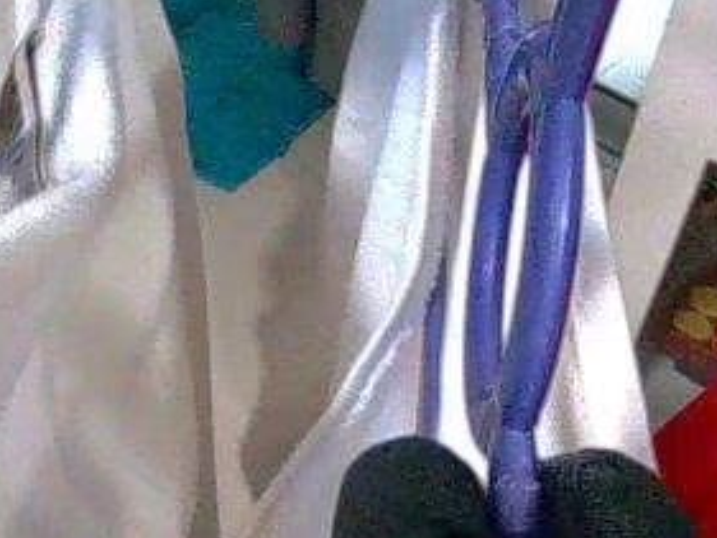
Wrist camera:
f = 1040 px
Query: what depth is point (299,16) at
Reply in plain English.
Result: The camera's distance to point (299,16) comes out to 1273 mm.
Query: How far is point (491,136) from me, looking through this camera? Reply in plain English.
Result: The camera's distance to point (491,136) comes out to 122 mm.
Query: For this image, determine the depth of point (414,450). Reply in plain English.
Result: Along the camera's viewing axis, point (414,450) is 87 mm out.
Query: Give me the range from the camera to point (401,212). Reply in plain English.
Result: Looking through the camera, point (401,212) is about 167 mm away.
Query: Next: point (427,62) or point (685,332), which is closer to the camera? Reply in plain English.
Result: The nearer to the camera, of point (427,62) and point (685,332), is point (427,62).
